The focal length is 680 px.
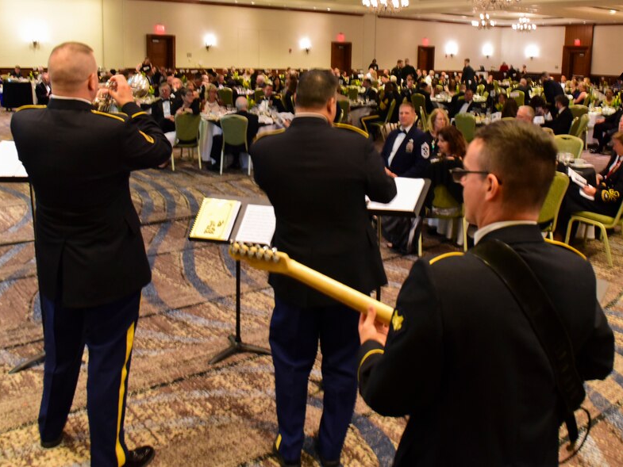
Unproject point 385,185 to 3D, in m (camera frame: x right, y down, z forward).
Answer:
(0.25, -0.16, 2.32)

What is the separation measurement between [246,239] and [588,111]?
10.3 meters

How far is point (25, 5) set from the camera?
19.0 meters

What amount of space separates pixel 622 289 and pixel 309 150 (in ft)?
11.1

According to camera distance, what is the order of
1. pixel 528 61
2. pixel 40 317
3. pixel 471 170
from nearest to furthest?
pixel 471 170 < pixel 40 317 < pixel 528 61

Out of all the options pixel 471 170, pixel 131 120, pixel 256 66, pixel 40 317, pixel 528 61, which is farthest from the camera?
pixel 528 61

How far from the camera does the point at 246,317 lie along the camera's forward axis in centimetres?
411

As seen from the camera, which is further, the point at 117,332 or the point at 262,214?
the point at 262,214

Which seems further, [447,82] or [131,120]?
[447,82]

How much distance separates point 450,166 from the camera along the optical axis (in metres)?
5.34

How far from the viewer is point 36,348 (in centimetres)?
364

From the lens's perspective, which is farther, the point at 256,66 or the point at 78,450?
the point at 256,66

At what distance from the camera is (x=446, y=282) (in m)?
1.15

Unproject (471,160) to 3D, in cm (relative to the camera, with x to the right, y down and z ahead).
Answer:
(30, -14, 128)

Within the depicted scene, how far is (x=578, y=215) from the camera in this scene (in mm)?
5463

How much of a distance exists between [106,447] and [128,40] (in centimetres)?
2000

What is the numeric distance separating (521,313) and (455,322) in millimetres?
115

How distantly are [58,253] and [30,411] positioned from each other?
1.11 metres

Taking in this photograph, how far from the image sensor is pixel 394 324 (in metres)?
1.25

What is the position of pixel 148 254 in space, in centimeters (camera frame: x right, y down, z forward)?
(-124, 16, 516)

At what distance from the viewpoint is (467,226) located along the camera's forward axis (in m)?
5.45

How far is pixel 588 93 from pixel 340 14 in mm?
12279

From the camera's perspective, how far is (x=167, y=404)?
3.13 m
